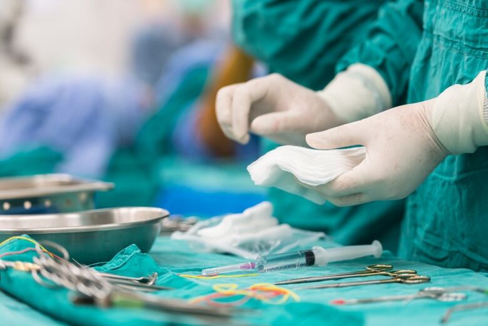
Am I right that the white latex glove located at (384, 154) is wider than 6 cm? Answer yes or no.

yes

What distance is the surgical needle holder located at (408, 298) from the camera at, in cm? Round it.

~85 cm

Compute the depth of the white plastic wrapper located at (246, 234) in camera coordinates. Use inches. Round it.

~44 in

